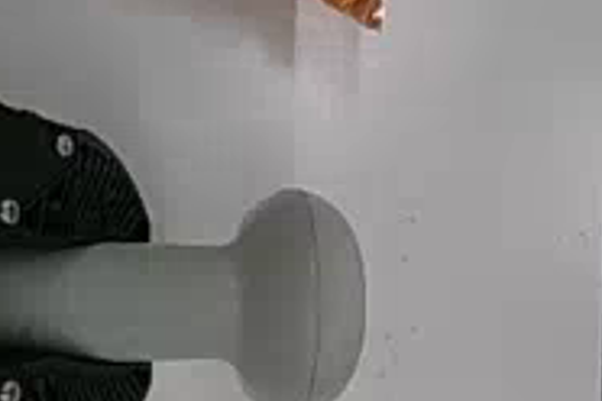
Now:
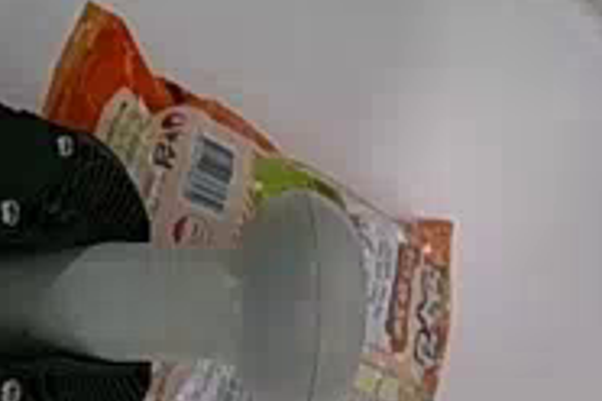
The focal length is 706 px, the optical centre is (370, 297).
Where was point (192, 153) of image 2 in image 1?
out of view
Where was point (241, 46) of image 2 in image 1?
out of view
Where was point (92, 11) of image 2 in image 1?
out of view
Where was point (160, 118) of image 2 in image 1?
out of view
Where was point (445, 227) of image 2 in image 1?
out of view
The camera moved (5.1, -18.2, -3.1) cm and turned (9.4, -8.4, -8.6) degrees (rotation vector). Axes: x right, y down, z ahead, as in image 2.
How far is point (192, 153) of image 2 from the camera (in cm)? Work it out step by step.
In image 1: out of view, so can't triangulate
Depth ≈ 27.3 cm
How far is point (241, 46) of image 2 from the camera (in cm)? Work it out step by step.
In image 1: out of view, so can't triangulate
Depth ≈ 36.6 cm
